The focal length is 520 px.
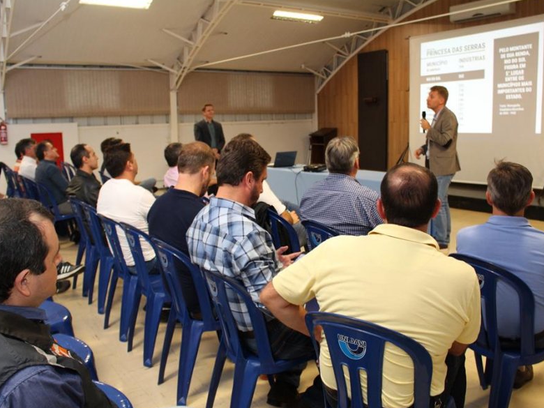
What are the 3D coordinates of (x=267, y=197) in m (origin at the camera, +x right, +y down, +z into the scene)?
(-0.03, -0.05, 3.47)

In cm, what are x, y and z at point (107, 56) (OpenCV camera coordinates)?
(-278, -250, 885)

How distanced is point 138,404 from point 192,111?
27.2ft

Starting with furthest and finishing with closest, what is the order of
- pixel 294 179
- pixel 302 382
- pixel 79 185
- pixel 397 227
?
pixel 294 179 > pixel 79 185 > pixel 302 382 > pixel 397 227

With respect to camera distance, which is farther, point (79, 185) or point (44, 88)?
point (44, 88)

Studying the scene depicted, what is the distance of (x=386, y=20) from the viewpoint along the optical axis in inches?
372

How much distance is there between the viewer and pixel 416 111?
8765mm

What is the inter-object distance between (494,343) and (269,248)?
0.93 meters

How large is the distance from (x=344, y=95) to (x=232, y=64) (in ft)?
8.03

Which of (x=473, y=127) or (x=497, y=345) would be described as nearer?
(x=497, y=345)

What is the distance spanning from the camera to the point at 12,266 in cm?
105

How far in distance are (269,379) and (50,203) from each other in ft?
12.0

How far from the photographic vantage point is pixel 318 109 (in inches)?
465

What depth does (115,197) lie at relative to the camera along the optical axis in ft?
11.0

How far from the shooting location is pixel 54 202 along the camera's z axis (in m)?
5.19

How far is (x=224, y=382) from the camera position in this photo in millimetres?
2612

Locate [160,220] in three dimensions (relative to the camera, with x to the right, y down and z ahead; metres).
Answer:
(-0.57, 0.09, 2.66)

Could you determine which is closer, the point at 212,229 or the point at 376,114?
the point at 212,229

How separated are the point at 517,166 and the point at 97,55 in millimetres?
8056

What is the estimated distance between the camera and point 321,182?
295 cm

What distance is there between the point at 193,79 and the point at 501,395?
29.7 ft

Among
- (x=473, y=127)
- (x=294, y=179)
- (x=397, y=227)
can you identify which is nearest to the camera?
(x=397, y=227)

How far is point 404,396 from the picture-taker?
1369 millimetres
